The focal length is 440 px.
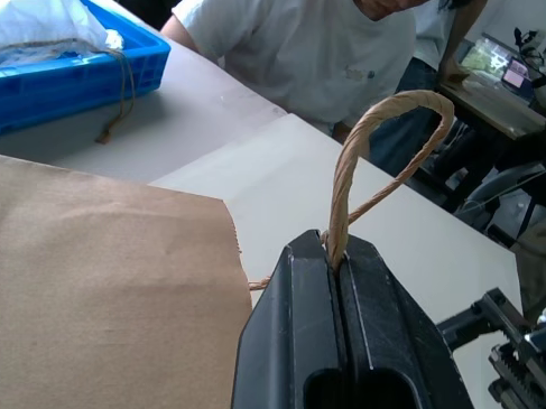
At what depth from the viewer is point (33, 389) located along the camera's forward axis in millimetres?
105

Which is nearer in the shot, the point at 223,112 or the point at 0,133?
the point at 0,133

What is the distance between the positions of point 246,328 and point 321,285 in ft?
0.05

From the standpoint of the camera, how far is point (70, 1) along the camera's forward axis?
0.42m

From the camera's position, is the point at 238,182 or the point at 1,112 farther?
the point at 238,182

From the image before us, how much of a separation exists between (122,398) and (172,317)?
0.03 meters

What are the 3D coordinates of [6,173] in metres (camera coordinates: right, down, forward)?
(-0.092, -0.011, 0.152)

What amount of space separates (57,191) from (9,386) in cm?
7.1

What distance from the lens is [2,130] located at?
0.36m

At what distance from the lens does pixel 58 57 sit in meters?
0.41

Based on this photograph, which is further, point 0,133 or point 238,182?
point 238,182

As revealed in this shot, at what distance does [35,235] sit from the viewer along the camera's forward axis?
13.7 cm

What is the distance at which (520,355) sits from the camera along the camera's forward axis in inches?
7.15

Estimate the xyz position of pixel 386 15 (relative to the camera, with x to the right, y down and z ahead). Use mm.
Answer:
(213, -357, 829)

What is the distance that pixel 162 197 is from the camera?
6.87 inches

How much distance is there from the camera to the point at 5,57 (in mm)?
360

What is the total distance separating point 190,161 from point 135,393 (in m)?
0.36

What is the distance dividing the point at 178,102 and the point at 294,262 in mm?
506

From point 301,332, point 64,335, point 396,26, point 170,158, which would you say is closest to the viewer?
point 301,332

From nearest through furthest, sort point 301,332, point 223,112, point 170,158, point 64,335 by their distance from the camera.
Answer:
1. point 301,332
2. point 64,335
3. point 170,158
4. point 223,112

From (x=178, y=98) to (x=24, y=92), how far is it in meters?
0.22

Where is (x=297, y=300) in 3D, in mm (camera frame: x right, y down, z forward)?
(4, 15, 67)

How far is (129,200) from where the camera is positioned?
16.4cm
